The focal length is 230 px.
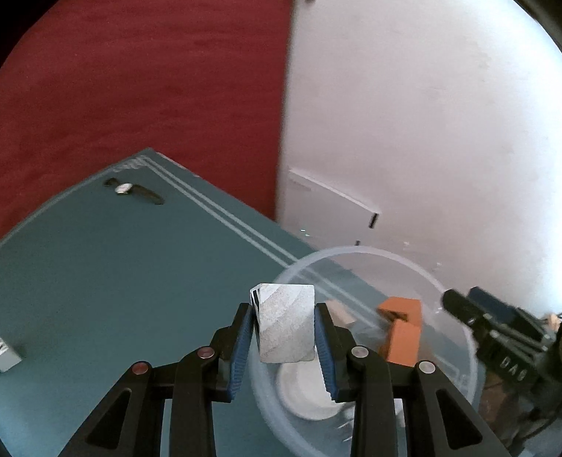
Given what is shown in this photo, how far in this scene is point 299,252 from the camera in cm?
26.9

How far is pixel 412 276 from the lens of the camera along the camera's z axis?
0.746ft

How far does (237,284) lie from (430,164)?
0.63 meters

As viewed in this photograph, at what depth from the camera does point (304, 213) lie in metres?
0.98

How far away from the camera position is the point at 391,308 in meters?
0.20

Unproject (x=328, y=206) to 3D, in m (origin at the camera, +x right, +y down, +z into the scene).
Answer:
(0.186, -0.087, 0.874)

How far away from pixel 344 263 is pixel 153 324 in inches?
8.05

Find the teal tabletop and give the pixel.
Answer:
(99, 271)

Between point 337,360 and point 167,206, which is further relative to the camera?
point 167,206

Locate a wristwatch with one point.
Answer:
(134, 190)

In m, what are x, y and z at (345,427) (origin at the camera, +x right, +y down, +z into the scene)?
(0.051, 0.154, 0.121)

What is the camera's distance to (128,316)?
17.5 centimetres

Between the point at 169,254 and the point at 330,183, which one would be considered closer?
the point at 169,254

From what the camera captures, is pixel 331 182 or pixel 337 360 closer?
pixel 337 360

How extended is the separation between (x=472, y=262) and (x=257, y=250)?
0.70m

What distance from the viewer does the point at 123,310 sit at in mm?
179

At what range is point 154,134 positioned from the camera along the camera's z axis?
47.9 cm

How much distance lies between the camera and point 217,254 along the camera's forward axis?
9.92 inches

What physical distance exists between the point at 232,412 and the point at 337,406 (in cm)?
8.0
